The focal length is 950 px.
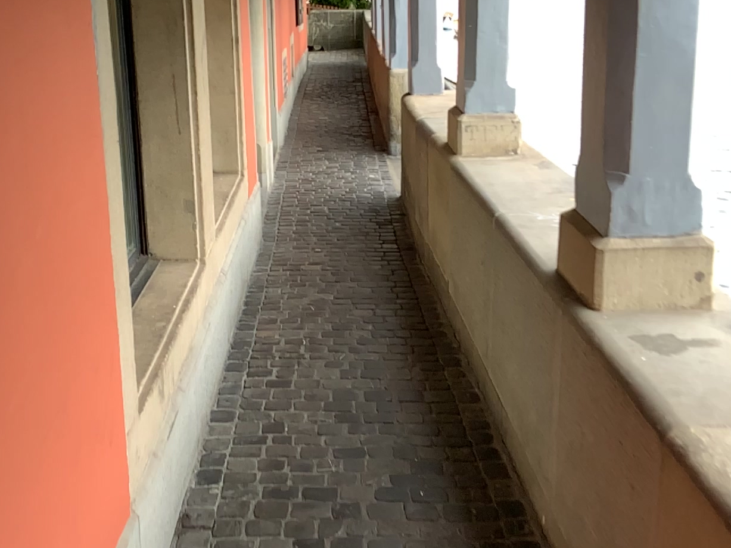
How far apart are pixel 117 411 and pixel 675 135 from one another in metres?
1.44

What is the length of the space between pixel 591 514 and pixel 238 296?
265 centimetres

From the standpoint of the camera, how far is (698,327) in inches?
87.7

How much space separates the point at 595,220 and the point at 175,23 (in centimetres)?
164

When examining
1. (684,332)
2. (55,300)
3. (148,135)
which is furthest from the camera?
(148,135)

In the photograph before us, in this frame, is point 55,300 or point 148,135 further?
point 148,135

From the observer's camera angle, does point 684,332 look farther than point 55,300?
Yes

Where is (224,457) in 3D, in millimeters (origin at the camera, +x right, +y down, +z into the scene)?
(-452, 585, 3047)

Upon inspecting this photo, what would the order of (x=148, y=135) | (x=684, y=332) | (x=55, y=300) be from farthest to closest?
(x=148, y=135) > (x=684, y=332) > (x=55, y=300)

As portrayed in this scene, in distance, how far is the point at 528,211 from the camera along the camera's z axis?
124 inches

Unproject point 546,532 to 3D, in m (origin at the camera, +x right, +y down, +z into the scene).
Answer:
(0.48, 0.69, 2.64)

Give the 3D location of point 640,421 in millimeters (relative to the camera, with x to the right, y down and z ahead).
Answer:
(524, 281, 1887)

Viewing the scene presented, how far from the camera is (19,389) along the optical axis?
1428mm

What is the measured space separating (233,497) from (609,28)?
1665mm

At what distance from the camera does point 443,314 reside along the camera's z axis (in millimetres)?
4295

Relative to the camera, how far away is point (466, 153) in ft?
13.8

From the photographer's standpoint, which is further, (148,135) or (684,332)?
(148,135)

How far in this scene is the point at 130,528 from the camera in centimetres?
216

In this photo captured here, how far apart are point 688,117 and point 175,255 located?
176cm

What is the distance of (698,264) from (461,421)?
118 centimetres

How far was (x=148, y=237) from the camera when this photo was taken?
2.97 m

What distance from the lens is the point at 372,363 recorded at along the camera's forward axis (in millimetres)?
3808

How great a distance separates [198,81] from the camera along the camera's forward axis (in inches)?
135
